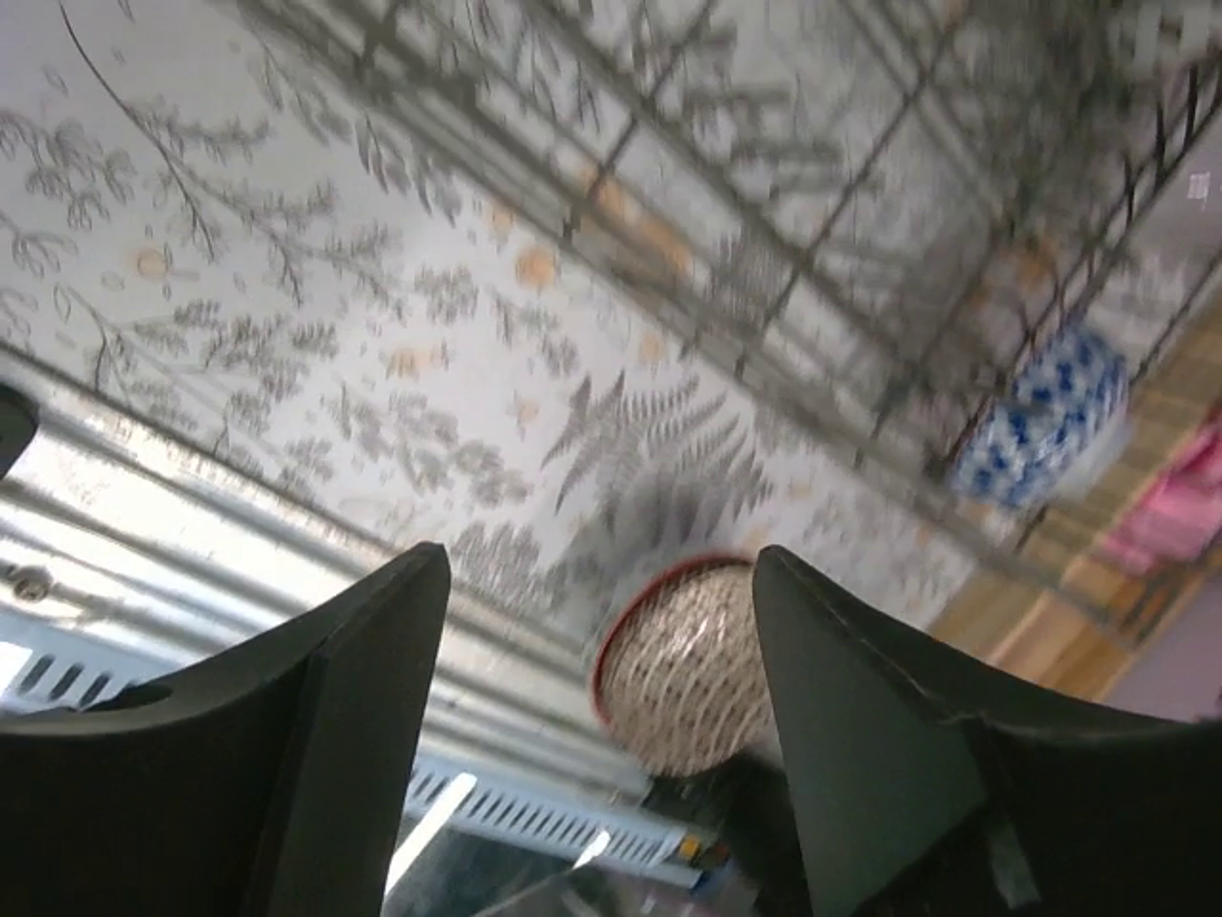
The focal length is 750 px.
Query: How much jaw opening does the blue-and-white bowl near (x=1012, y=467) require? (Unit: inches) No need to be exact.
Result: 2 inches.
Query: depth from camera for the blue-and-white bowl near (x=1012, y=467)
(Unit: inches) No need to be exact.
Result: 15 inches.
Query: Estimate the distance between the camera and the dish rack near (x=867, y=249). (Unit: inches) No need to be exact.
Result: 16 inches.
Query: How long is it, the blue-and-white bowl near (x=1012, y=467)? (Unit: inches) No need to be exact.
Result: 4 inches.
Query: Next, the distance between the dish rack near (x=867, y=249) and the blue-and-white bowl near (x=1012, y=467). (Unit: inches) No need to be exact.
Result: 6 inches.
